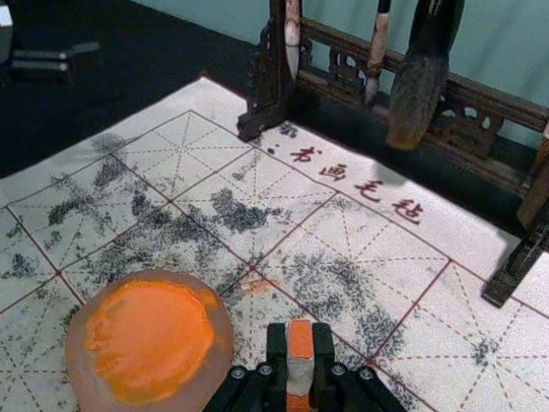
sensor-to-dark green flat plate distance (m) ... dark green flat plate not visible
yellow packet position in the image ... not in frame
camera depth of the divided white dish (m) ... no divided white dish in this image
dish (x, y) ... x=223, y=354
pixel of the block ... x=299, y=341
